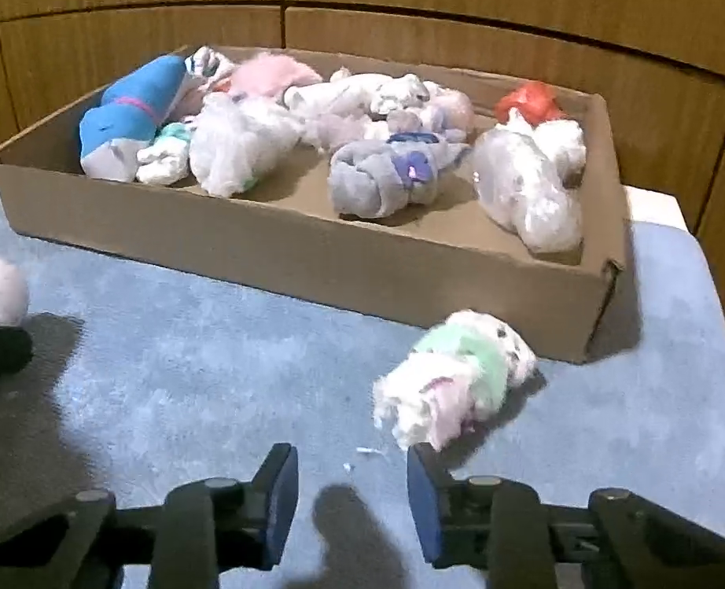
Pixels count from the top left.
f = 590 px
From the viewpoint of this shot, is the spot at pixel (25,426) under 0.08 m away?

no

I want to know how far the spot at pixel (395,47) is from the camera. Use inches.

The spot at pixel (395,47) sits about 15.2 in away.

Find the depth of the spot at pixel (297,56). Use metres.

0.402 m or so.

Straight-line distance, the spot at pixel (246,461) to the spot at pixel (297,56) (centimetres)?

That's roughly 31.9 cm.

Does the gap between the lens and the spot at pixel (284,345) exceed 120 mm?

yes

